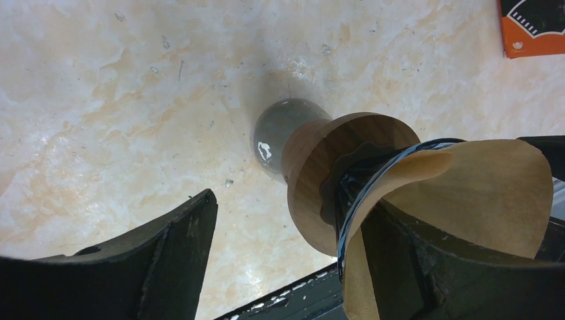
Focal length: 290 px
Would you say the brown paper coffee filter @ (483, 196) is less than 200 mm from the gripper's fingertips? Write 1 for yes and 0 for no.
1
